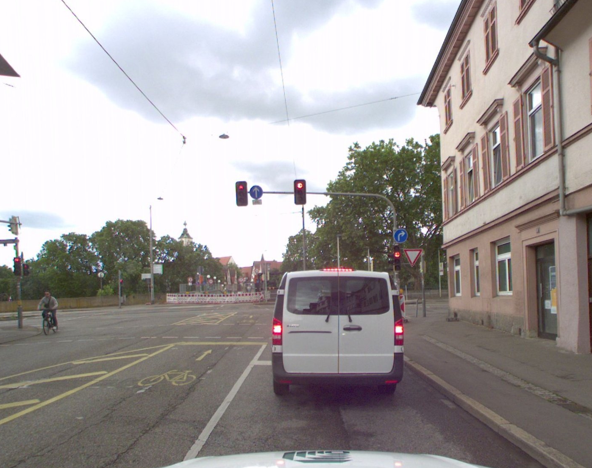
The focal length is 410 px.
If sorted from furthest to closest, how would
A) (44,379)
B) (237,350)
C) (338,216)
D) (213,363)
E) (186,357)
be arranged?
1. (338,216)
2. (237,350)
3. (186,357)
4. (213,363)
5. (44,379)

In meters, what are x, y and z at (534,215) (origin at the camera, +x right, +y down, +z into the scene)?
(6.29, -0.43, 10.76)

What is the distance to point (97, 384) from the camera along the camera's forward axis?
6.82 metres

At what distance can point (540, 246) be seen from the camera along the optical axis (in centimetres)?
1115

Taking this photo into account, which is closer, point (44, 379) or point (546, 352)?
point (44, 379)

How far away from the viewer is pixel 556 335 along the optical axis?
970 cm

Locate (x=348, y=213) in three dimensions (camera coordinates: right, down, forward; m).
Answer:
(5.47, -1.87, 42.75)

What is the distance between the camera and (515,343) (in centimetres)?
1013

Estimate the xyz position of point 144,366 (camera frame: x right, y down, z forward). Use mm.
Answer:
(-3167, 2772, 8452)

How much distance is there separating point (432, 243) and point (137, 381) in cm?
4624

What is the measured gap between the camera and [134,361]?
894 cm

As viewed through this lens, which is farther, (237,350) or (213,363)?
(237,350)

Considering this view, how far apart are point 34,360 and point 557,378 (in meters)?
10.9

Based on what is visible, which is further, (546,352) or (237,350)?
(237,350)

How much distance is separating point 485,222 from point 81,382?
1291 centimetres

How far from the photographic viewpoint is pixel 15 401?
5901 mm

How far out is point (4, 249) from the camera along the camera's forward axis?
1862 cm

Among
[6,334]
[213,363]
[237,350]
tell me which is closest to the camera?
[213,363]

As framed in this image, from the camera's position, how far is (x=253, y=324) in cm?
1733

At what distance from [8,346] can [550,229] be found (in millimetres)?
16259

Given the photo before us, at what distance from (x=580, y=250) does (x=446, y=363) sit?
401 cm

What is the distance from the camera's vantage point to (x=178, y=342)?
39.2ft

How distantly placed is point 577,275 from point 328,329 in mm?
6643
